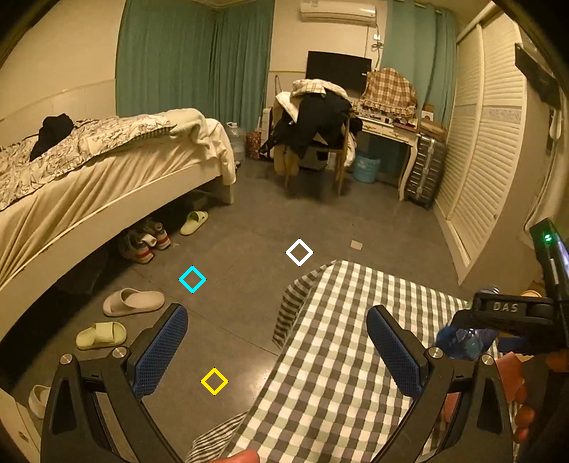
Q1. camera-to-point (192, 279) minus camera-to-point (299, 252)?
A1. -0.228 metres

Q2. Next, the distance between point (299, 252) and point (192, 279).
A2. 0.570 metres

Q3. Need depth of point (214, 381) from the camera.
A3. 0.596 metres

